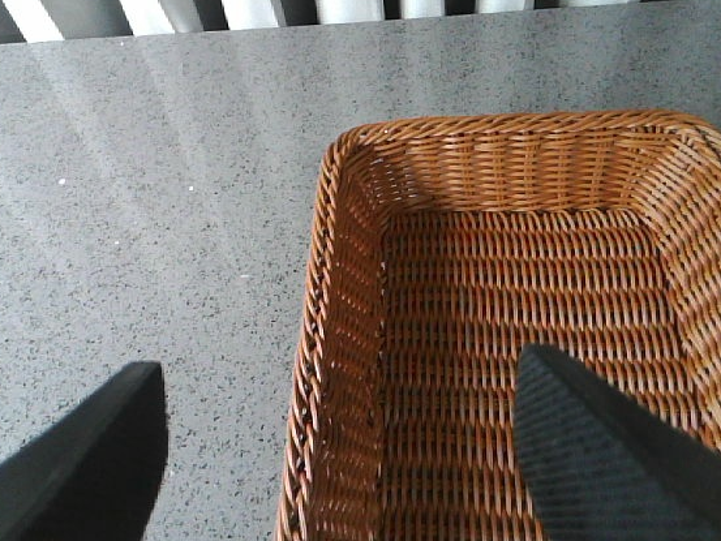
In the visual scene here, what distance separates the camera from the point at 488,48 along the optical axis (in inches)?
21.76

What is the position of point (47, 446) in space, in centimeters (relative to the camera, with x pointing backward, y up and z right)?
(-8.3, -2.2, -3.9)

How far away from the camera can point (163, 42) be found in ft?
1.966

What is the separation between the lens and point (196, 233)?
1.521ft

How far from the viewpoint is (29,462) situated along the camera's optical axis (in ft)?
0.260

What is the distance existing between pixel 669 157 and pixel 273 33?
372mm

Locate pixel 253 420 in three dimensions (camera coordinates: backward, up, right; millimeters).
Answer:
(-381, -87, -63)

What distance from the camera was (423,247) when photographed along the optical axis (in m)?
0.424

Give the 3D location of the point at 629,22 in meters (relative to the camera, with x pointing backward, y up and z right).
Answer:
(-0.554, 0.217, 0.236)

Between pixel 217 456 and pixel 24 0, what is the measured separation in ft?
1.554

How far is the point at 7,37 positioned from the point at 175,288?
15.71 inches

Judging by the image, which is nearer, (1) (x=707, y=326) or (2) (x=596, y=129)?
(1) (x=707, y=326)

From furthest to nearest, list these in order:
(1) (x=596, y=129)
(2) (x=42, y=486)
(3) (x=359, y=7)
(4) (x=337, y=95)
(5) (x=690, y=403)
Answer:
(3) (x=359, y=7) > (4) (x=337, y=95) > (1) (x=596, y=129) > (5) (x=690, y=403) > (2) (x=42, y=486)

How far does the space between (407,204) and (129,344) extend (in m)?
0.206

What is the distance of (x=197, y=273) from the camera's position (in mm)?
444

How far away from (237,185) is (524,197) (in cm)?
21.3

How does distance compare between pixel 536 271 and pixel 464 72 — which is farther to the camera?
pixel 464 72

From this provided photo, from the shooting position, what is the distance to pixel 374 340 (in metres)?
0.385

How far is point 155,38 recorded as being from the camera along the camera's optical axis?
60.5cm

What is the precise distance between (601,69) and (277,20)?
297 millimetres

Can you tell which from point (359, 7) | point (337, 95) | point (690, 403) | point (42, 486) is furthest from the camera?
point (359, 7)

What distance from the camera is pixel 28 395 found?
15.95 inches
